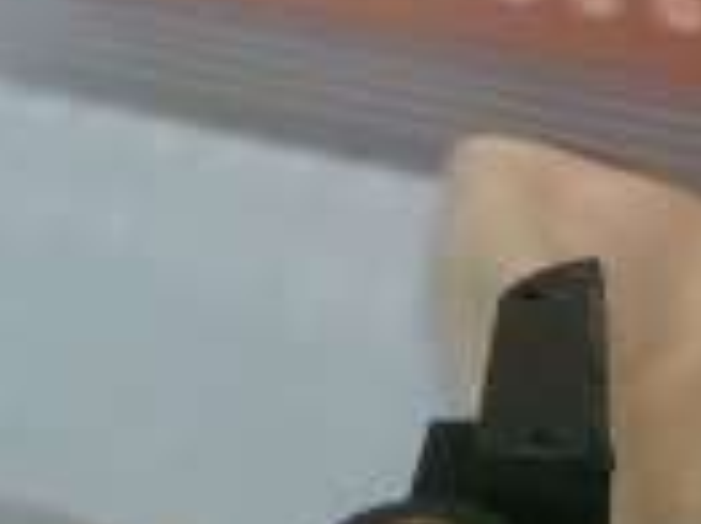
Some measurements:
farther target (the crumpled sock near [676, 302], the surface at [387, 189])	surface at [387, 189]
3D distance between the surface at [553, 403] and the crumpled sock near [676, 302] (centimetres)	10.2
depth reading for the surface at [131, 307] (centimetres)	22.0
